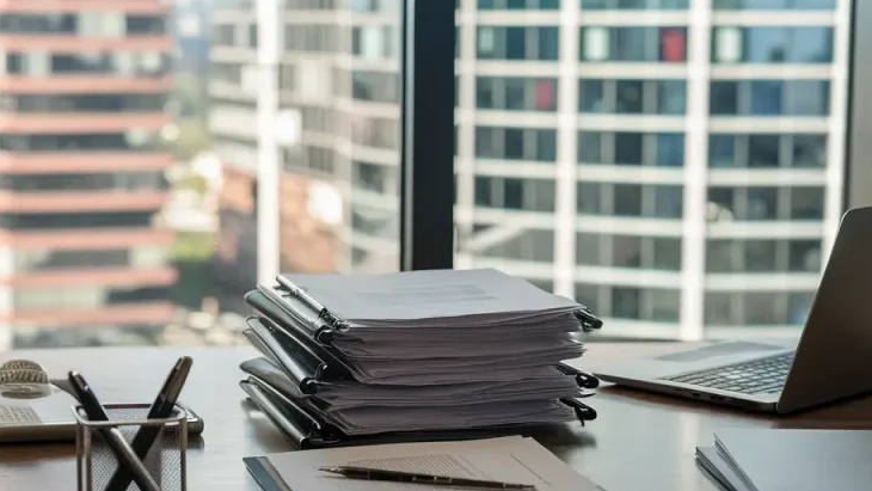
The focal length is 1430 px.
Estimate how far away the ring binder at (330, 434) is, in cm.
135.4
